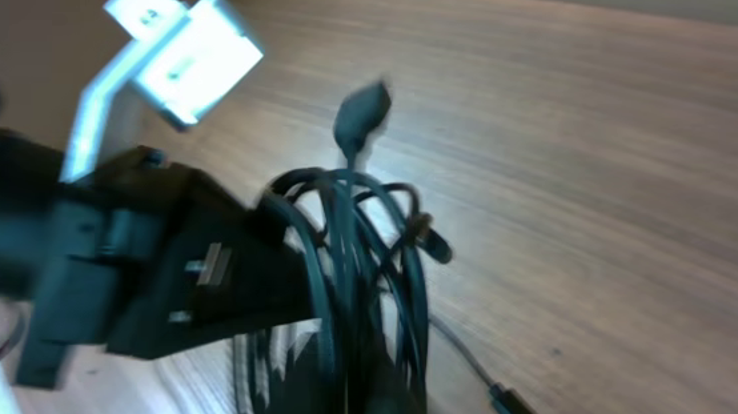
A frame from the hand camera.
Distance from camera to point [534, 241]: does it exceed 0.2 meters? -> yep
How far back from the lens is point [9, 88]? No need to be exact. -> about 65 centimeters
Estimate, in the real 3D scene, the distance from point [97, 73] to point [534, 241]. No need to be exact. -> about 76 centimeters
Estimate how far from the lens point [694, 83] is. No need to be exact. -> about 42 centimeters
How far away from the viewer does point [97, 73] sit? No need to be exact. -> about 73 centimeters
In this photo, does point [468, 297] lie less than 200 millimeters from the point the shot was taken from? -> nope
